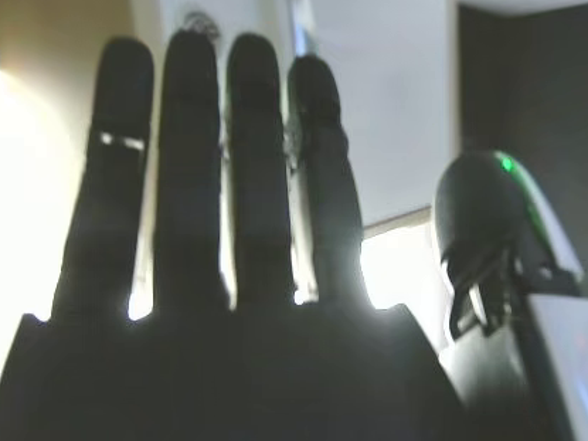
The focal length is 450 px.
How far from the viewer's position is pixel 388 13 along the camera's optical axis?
1.124 ft

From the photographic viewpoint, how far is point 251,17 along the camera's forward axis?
0.257 meters

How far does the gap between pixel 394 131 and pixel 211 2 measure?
174 millimetres

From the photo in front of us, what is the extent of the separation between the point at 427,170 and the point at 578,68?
540 mm

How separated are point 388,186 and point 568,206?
0.567 m

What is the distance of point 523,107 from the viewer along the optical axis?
31.15 inches

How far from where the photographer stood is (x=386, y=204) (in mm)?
358

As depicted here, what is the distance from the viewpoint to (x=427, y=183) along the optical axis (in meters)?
0.392

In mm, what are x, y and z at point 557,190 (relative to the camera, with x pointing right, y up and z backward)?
(468, 55, -760)

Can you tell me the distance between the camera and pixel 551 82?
756 mm

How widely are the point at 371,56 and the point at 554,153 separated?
23.17 inches

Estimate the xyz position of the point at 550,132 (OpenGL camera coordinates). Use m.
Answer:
(0.454, 0.158, -0.763)

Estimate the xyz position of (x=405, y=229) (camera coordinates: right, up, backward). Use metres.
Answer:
(0.095, -0.007, -0.379)

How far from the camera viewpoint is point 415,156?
37.9 cm

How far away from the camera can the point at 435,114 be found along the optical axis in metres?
0.395

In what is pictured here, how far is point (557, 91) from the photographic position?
750mm

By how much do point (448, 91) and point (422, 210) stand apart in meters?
0.113
